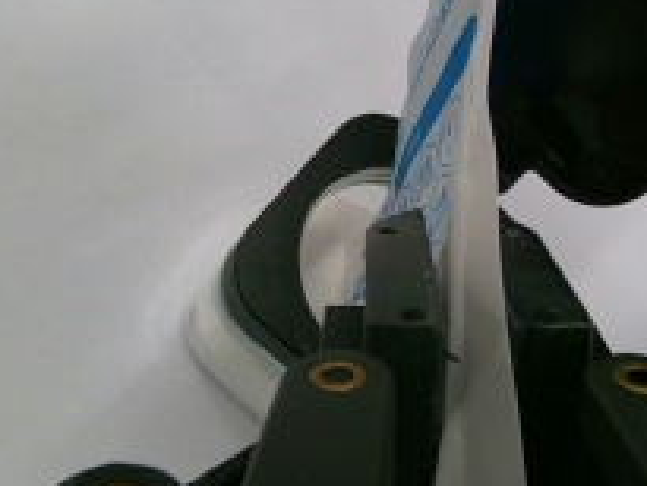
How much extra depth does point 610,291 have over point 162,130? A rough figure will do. Approx. 2 inches
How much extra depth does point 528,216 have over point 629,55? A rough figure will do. Approx. 5 inches
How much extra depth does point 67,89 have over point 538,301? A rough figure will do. Approx. 6 inches
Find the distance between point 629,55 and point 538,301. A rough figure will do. Approx. 4 inches
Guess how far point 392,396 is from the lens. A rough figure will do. Approx. 3 inches
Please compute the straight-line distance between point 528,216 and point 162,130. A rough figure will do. Approx. 6 inches
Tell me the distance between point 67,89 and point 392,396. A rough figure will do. Approx. 8 inches
